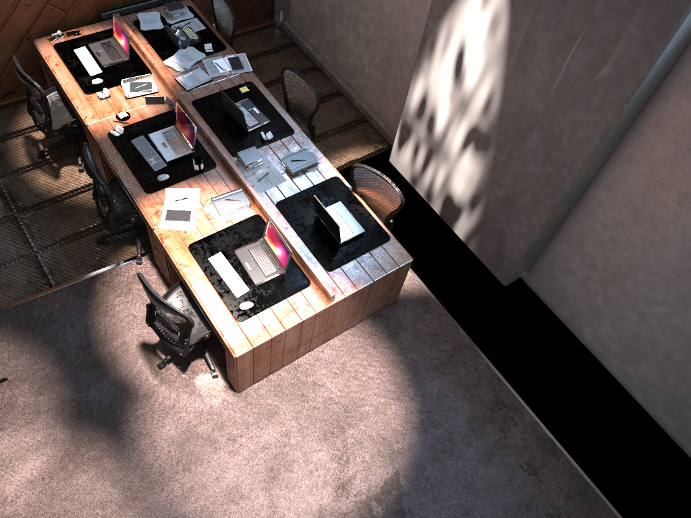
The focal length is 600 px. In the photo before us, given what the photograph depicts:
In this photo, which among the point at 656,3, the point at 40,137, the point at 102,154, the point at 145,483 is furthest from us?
the point at 40,137

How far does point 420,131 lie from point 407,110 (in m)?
0.25

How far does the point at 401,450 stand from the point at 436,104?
10.2ft

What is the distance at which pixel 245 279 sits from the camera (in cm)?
482

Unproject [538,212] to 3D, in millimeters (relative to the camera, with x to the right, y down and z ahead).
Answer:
(1626, -396, 5050)

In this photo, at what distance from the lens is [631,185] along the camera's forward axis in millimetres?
4570

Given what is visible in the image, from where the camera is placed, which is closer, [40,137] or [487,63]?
[487,63]

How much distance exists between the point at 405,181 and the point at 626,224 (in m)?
2.53

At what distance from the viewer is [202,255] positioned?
4.89 meters

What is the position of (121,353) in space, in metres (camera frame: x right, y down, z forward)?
(-1.91, 0.81, 5.11)

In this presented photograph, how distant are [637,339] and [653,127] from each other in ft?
6.30

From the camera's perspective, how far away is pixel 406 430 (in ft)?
16.6

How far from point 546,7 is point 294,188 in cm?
251

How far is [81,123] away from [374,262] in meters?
3.40

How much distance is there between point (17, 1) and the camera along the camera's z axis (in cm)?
581

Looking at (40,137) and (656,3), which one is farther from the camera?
(40,137)

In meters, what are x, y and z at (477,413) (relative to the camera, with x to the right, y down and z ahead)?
(1.15, 1.35, 5.23)

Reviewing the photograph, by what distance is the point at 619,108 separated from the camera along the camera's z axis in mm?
4010

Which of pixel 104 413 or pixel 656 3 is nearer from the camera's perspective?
pixel 656 3

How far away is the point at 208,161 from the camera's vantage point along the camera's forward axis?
5.46 metres

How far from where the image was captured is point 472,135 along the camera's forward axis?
17.4 ft

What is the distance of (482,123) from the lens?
202 inches

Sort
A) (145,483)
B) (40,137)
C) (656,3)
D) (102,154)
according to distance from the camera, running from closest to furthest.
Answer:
(656,3) → (145,483) → (102,154) → (40,137)
